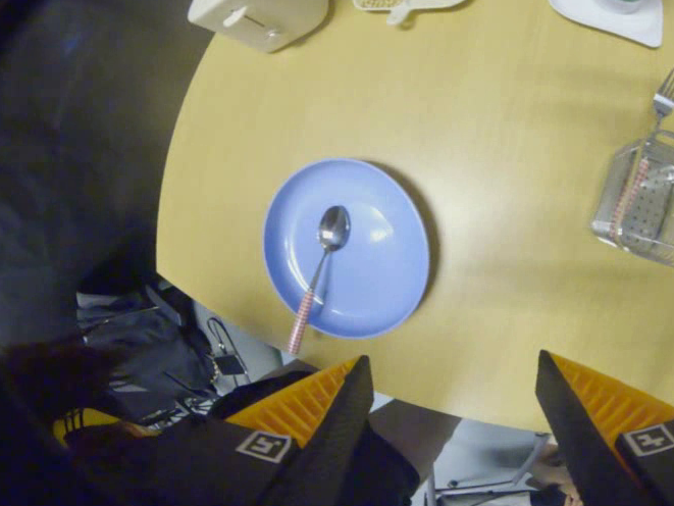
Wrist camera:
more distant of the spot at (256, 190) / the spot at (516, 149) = the spot at (256, 190)
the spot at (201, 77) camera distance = 53 cm
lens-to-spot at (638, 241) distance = 22 cm
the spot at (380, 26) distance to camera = 34 cm
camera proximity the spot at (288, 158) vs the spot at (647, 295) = the spot at (647, 295)
